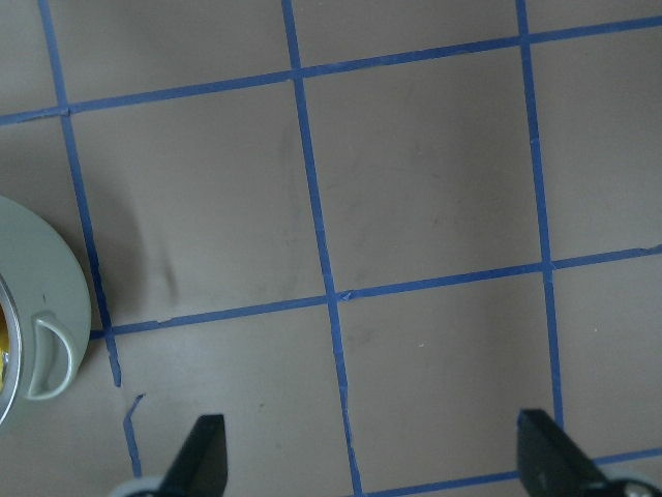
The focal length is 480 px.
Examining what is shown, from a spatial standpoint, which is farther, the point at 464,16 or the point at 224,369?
the point at 224,369

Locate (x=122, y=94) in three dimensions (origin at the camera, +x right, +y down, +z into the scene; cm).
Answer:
(-21.4, -15.9, 49.0)

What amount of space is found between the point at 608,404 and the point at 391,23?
483mm

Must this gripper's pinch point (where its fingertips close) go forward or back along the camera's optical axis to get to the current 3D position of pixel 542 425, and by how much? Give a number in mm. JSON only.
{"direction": "back", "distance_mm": 28}

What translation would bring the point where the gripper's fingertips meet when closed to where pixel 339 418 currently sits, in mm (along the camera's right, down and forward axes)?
(-4, 132, 381)

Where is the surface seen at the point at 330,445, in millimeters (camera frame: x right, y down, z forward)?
(-2, 222, 545)

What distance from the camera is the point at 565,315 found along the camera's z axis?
531 mm

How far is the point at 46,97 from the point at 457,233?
0.450 metres

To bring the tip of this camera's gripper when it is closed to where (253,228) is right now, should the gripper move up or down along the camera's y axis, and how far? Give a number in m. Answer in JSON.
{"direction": "up", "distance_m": 0.081}

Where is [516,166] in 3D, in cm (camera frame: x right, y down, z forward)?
(19.5, -8.9, 50.7)

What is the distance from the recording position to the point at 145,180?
1.646 ft

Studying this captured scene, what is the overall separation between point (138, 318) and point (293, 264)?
0.587 feet

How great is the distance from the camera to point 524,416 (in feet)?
0.462

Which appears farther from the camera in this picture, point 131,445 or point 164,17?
point 131,445

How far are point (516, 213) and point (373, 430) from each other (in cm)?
28.7

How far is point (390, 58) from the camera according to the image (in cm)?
48.9

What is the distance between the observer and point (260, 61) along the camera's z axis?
0.488m

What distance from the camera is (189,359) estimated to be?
52.9 cm

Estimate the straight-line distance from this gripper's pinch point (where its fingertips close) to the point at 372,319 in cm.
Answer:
36.8

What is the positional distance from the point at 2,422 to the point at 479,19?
57.4 centimetres

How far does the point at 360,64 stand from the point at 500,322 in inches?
12.36

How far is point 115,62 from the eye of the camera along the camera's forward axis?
48.6cm

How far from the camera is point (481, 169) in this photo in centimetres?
50.7

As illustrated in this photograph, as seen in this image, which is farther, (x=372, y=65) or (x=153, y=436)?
(x=153, y=436)

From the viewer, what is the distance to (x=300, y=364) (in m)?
0.532
